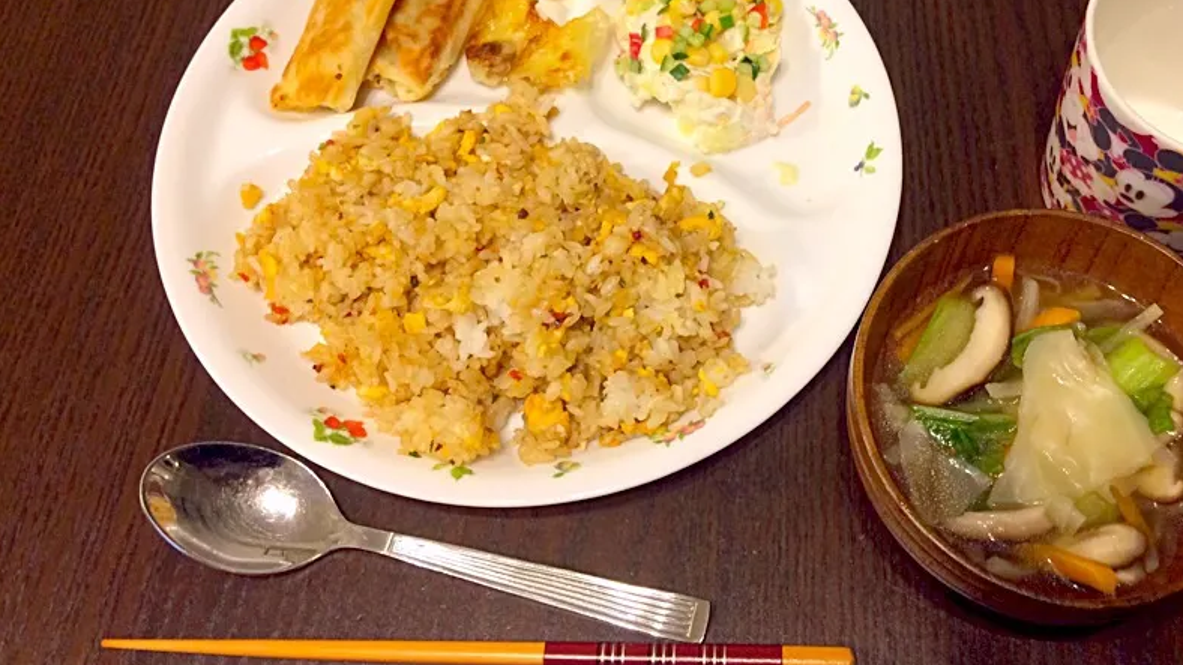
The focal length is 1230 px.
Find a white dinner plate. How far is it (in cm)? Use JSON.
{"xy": [644, 141], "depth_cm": 46.4}
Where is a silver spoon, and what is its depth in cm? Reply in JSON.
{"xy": [308, 529], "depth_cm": 38.1}
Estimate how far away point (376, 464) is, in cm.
38.0
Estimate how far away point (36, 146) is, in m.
0.459
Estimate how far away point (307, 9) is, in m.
0.479
